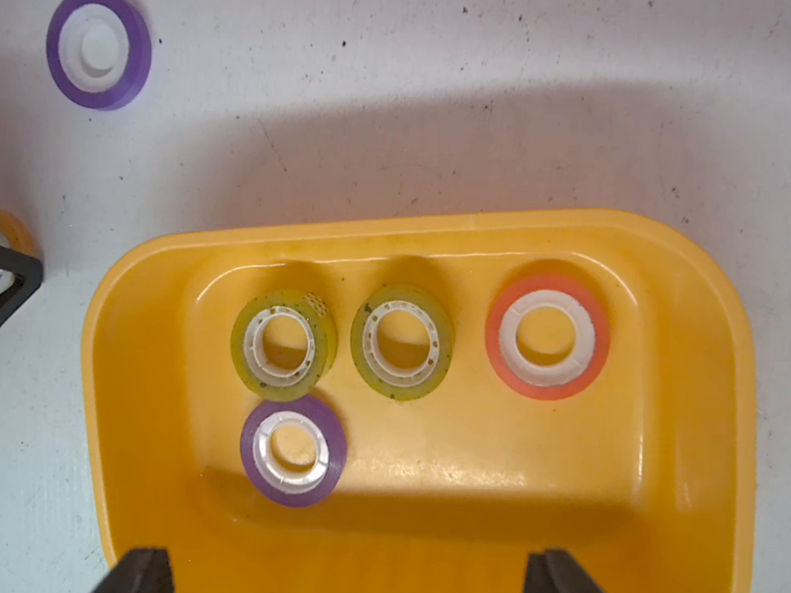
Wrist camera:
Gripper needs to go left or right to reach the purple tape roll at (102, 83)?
Left, that's it.
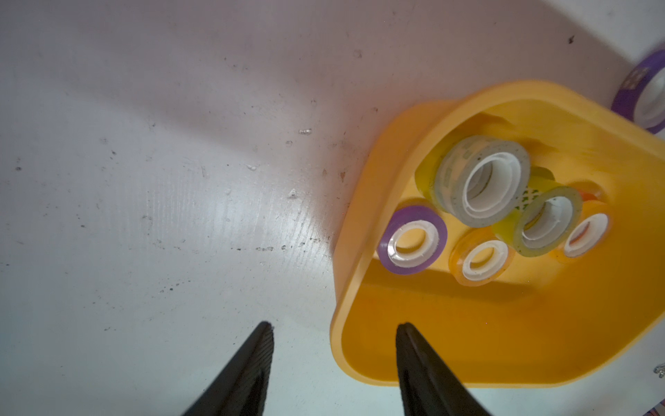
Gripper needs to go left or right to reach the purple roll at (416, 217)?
Right, that's it.
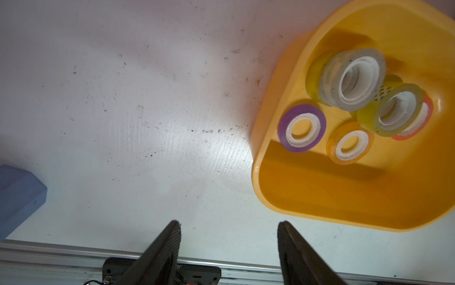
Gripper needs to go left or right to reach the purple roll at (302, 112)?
Right, that's it.
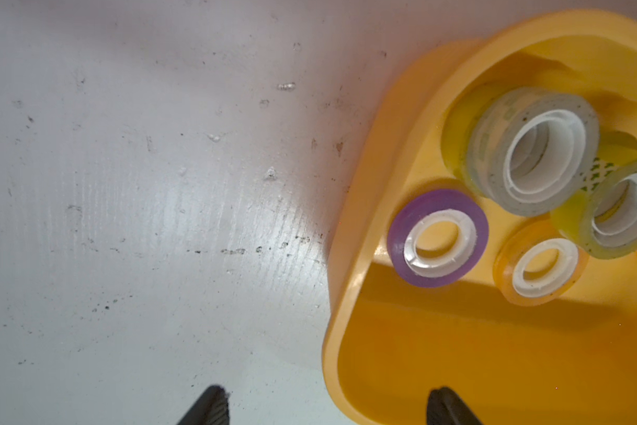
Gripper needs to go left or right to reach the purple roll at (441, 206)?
Right, that's it.
